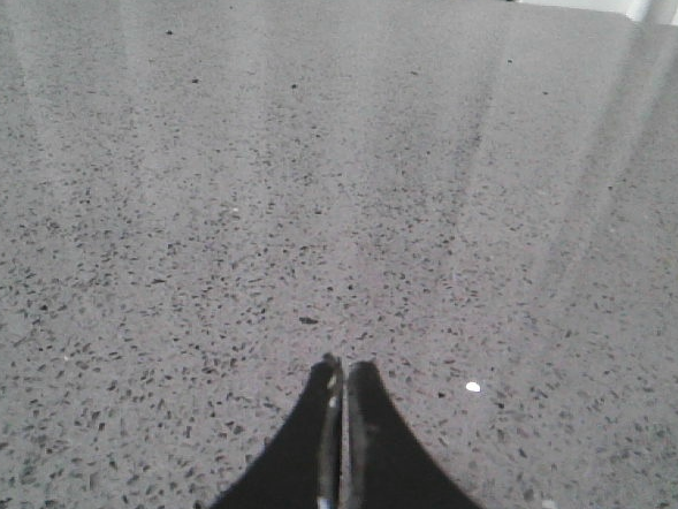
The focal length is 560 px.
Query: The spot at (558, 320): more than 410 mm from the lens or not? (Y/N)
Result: N
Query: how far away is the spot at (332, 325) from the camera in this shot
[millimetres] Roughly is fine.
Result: 189 mm
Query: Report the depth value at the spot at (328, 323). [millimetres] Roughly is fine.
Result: 190 mm
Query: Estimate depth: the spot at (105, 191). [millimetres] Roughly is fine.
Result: 240 mm
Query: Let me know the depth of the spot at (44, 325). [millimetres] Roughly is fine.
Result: 178 mm
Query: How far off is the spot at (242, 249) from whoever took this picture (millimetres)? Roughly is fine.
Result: 218 mm
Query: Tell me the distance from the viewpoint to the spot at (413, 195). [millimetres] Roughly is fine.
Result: 262 mm
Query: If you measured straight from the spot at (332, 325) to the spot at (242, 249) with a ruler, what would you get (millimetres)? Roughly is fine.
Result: 52 mm
